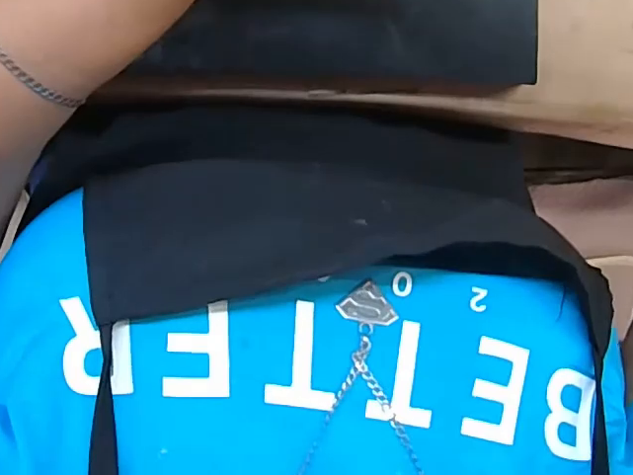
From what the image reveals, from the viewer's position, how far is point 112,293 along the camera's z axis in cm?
21.3

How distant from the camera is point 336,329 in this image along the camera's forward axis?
23.0 cm

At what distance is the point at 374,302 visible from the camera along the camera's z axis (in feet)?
0.78

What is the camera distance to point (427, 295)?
0.799ft

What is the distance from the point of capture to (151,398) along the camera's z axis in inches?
7.93

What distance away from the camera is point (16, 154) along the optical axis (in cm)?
23.6

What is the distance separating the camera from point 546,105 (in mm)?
401

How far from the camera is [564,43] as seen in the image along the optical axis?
0.39 meters

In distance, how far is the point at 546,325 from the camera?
0.815ft
